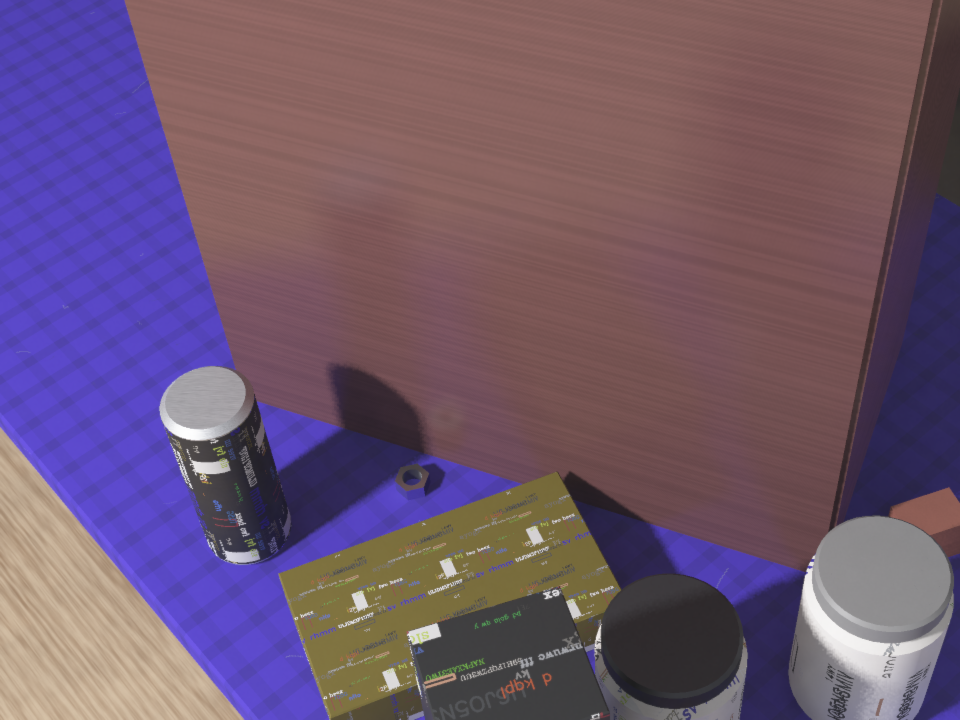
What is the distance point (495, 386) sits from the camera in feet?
2.85

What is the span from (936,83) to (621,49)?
5.52 inches

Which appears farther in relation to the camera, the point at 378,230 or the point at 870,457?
the point at 870,457

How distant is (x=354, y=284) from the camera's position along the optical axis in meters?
0.85

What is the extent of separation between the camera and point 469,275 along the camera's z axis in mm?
801

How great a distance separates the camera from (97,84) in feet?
4.02

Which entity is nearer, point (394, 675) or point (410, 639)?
point (410, 639)

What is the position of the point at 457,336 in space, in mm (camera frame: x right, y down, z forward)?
(-13, -13, 846)

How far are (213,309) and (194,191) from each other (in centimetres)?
21.3

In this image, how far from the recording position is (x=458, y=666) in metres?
0.65

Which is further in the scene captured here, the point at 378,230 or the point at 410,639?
the point at 378,230

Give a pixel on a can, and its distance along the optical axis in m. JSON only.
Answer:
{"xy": [227, 463], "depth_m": 0.827}

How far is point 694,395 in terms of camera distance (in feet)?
2.62

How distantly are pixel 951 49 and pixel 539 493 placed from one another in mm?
350

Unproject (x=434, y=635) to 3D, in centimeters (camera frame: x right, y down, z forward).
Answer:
(-2.0, 12.2, 65.6)

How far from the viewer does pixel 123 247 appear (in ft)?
3.60

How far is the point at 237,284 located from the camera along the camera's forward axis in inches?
35.39

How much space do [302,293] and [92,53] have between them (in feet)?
1.61
